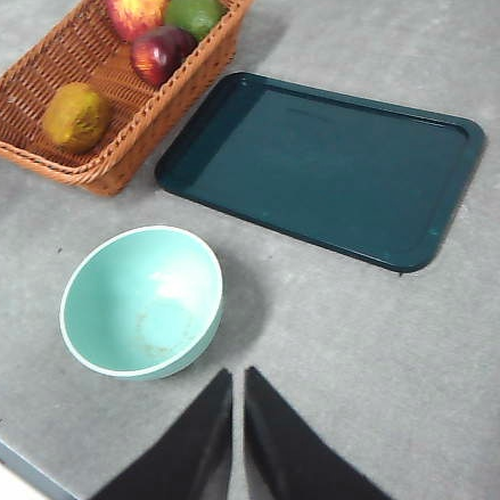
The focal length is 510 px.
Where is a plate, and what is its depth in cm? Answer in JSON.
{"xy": [329, 165], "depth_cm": 45.6}
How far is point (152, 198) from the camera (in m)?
0.484
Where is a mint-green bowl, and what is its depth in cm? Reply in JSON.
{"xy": [144, 301], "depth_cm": 42.2}
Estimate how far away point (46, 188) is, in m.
0.521
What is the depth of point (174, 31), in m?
0.505
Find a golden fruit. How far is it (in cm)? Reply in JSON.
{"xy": [75, 116], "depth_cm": 48.1}
